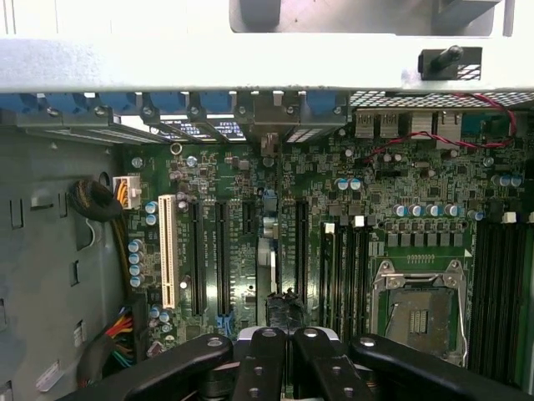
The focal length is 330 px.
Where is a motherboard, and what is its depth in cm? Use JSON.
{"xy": [338, 225], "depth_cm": 24.1}
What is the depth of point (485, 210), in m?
0.256
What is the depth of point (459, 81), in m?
0.101
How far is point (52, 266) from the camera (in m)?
0.178
